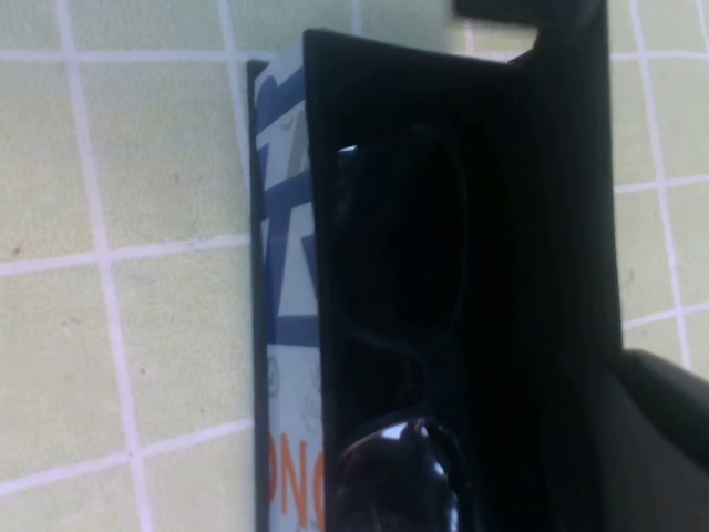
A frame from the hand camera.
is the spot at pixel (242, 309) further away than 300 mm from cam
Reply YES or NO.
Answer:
NO.
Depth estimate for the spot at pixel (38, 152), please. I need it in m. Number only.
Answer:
0.159
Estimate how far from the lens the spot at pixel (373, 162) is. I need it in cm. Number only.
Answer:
16.2
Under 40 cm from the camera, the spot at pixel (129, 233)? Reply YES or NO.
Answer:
YES.
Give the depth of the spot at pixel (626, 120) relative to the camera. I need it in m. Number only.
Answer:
0.242
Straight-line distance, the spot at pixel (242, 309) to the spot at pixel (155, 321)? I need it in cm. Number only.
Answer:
2.3
